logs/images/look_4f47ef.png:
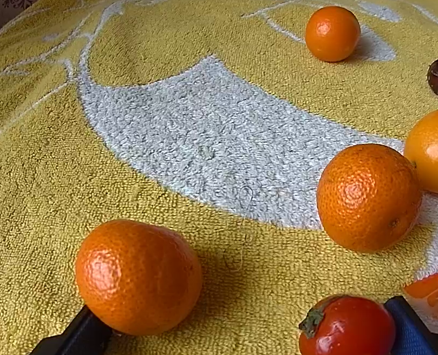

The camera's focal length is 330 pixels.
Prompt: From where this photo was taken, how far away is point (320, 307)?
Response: ~0.088 m

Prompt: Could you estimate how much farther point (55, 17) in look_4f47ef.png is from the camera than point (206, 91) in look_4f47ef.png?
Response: ~0.115 m

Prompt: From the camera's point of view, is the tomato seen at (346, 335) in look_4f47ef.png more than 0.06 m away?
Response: yep

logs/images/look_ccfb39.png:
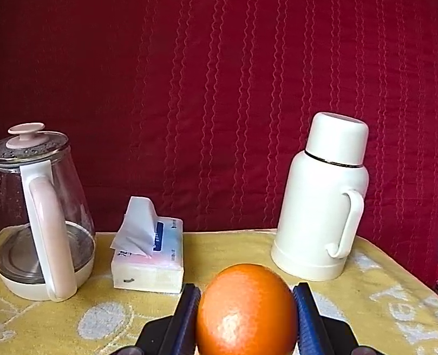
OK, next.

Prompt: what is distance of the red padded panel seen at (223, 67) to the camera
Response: ~0.941 m

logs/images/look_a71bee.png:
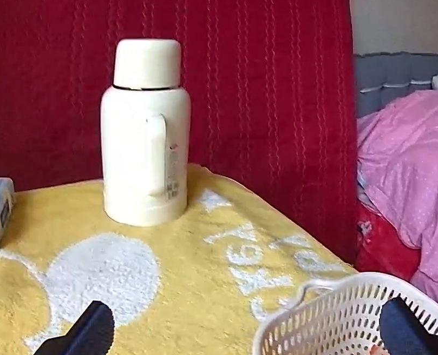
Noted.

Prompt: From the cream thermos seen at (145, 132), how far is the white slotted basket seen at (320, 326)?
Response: ~0.288 m

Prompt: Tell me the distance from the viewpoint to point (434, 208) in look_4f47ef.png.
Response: ~0.127 m

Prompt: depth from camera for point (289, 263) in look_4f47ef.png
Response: ~0.118 m

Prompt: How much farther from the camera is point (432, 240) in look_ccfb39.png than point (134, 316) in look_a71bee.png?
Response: 0.833 m

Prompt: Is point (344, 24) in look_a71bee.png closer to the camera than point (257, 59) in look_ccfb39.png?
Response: nope

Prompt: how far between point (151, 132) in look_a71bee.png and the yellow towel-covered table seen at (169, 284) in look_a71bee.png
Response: ~0.168 m

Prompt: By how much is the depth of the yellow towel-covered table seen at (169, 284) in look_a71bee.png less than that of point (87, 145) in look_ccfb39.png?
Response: 0.540 m

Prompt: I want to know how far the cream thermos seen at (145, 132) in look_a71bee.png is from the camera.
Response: ~0.394 m

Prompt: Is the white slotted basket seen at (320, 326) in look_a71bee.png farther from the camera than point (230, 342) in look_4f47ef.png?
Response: yep

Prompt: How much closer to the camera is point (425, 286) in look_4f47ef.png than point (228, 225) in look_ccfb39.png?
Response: 0.879 m

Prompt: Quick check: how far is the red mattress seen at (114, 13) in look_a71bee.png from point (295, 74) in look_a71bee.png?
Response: ~0.619 m

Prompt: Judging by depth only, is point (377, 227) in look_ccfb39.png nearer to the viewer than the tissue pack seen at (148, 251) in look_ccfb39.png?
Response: nope

